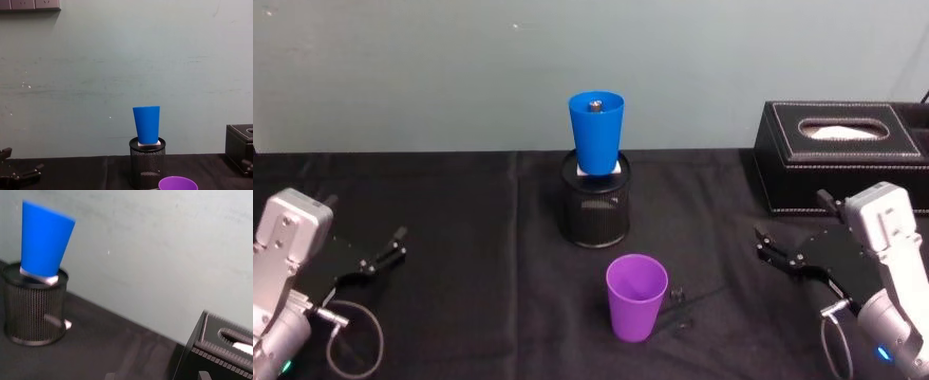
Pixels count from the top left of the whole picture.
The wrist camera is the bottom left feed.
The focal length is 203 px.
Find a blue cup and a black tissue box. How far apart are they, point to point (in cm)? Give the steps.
Blue cup: pixel (45, 238), depth ~ 24.0 cm
Black tissue box: pixel (245, 363), depth ~ 25.1 cm
Gap in the image plane ~ 28.9 cm
Depth gap = 25.1 - 24.0 = 1.1 cm
Distance = sqrt(gap in the image plane**2 + depth gap**2) = sqrt(28.9**2 + 1.1**2) = 28.9 cm
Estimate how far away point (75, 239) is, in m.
0.745
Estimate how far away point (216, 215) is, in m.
0.580
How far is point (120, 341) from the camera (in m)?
0.368
